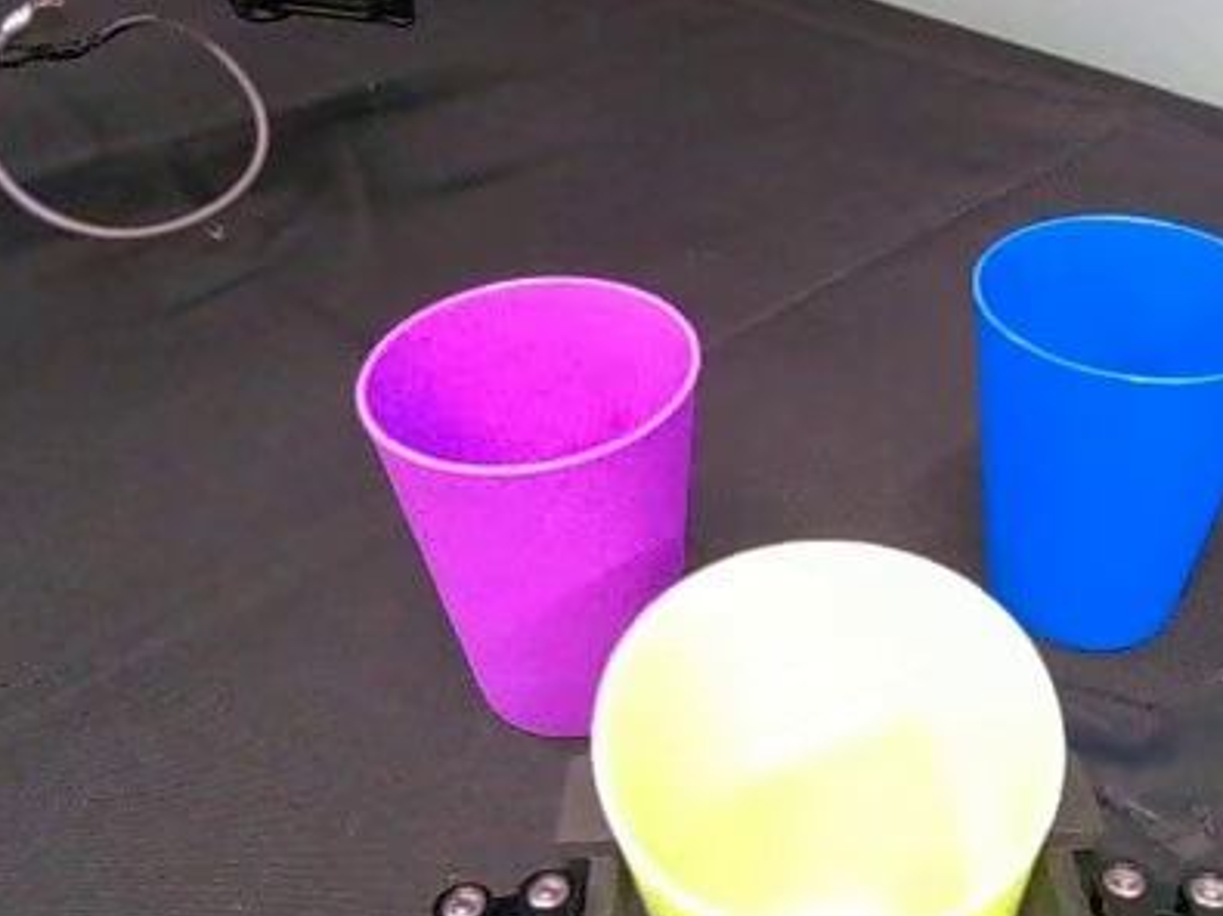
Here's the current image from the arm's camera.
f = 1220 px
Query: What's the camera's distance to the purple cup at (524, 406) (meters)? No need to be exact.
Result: 0.26 m
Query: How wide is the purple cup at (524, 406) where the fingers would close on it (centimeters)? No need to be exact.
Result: 5 cm
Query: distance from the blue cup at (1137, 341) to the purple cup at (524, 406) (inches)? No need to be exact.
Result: 6 in
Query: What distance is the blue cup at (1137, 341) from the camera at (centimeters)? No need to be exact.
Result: 28 cm
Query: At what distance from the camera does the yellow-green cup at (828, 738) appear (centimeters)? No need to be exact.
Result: 18 cm
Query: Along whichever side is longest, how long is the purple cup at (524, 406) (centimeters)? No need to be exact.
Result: 9 cm
